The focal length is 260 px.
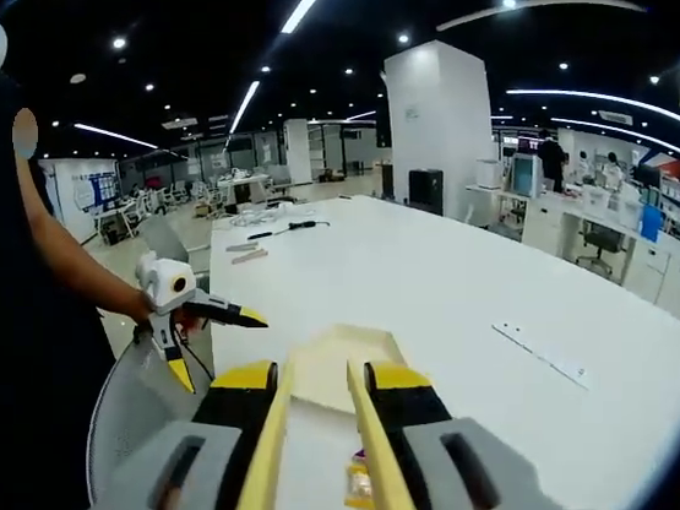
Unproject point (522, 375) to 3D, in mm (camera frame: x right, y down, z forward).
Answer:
(346, 226, 355)

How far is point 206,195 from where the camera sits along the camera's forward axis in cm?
543.3

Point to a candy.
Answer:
(360,483)

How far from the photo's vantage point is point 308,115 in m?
5.516

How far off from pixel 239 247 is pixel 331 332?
736 mm

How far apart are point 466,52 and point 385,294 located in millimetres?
3576

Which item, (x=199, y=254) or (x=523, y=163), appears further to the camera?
(x=523, y=163)

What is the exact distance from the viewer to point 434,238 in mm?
1049

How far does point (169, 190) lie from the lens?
5.440 metres

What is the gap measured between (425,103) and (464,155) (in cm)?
79.0

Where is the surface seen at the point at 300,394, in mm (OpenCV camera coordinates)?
(-59, 223, 367)

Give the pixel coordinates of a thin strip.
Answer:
(542, 353)

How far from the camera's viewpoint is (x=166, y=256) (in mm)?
1243

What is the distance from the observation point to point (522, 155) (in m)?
1.853

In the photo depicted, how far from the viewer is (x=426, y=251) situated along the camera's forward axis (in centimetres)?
92.3

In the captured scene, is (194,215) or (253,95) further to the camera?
(194,215)

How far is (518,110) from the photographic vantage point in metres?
4.568

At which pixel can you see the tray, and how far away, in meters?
[321,367], 0.443 meters

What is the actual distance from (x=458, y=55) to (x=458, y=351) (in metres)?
3.510
